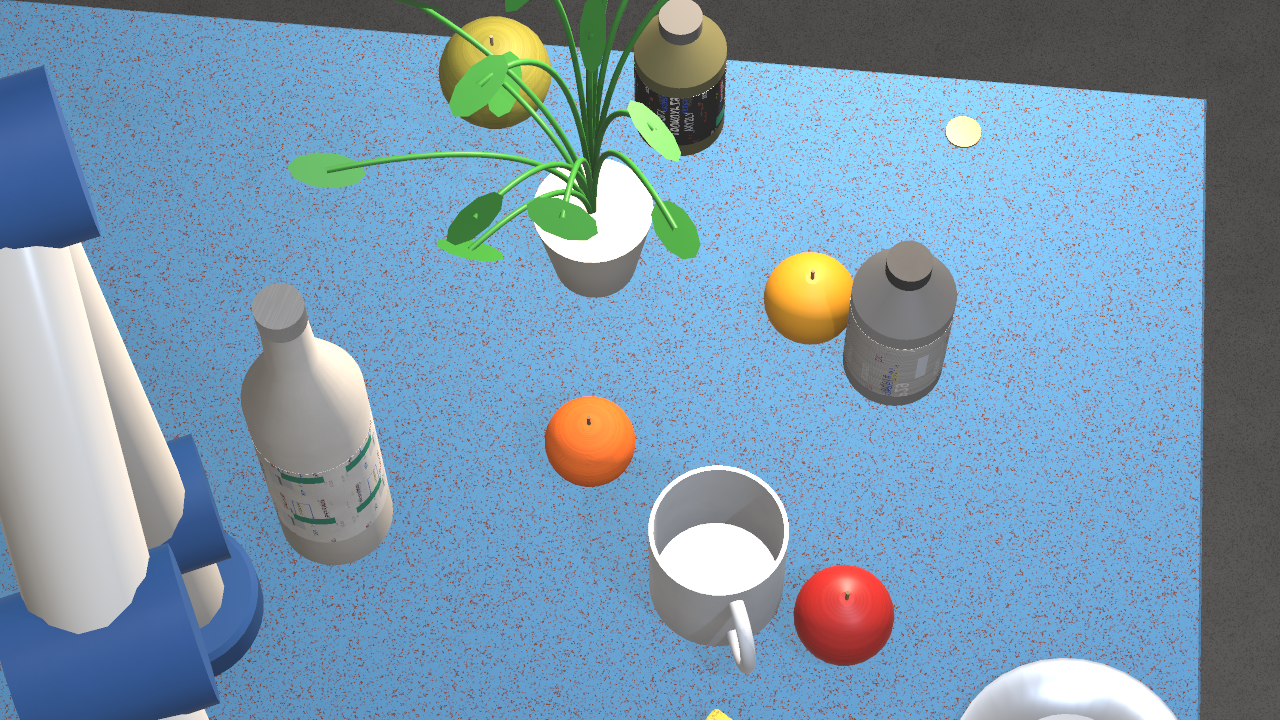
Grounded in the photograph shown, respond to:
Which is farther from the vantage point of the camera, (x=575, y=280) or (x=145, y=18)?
(x=145, y=18)

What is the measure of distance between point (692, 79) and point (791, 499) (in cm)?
29.7

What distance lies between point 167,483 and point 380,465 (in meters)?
0.214

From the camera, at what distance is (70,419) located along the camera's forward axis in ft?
3.870

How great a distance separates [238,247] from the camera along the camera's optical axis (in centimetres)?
187.2

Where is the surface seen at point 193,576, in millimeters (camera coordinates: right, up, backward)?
(-278, -135, -1644)

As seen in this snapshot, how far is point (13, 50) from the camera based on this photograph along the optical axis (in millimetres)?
1947

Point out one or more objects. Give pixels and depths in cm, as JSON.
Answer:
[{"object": "coin", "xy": [963, 132], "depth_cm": 190.7}]

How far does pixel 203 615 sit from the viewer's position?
169.4 centimetres

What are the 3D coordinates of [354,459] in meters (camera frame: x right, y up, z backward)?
(-0.177, -0.062, -1.641)

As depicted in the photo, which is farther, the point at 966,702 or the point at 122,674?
the point at 966,702

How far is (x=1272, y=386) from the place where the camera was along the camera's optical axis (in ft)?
9.197

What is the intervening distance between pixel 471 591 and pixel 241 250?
1.016 feet

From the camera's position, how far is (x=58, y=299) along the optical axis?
3.832 ft

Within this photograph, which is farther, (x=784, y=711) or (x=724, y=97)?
(x=724, y=97)

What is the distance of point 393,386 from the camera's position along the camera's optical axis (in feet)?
5.979

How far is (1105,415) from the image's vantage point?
1808 mm
